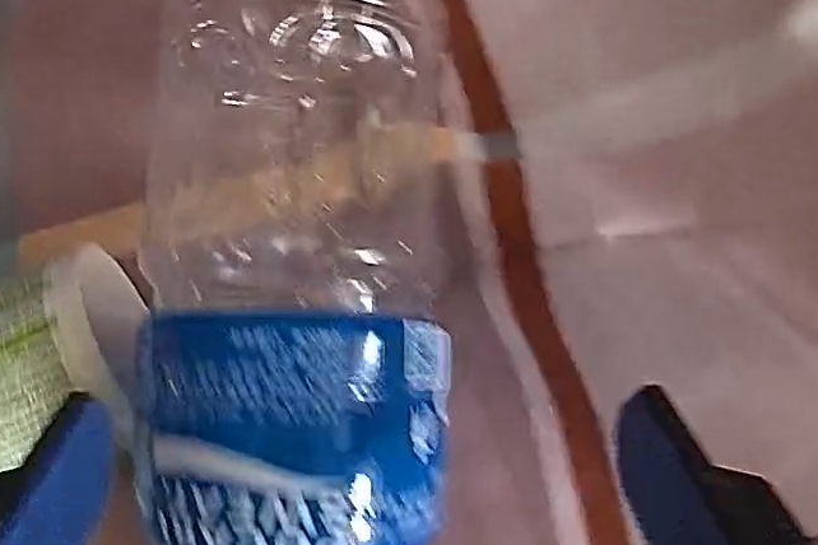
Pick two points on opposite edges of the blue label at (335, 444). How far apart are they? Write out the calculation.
Physical span ≈ 5.7 cm
Edges: (139, 435), (443, 450)
Span in the image = √((443 − 139)² + (450 − 435)²) = 304 px
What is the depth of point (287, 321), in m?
0.131
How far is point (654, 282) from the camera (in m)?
0.156
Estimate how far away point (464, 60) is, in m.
0.197
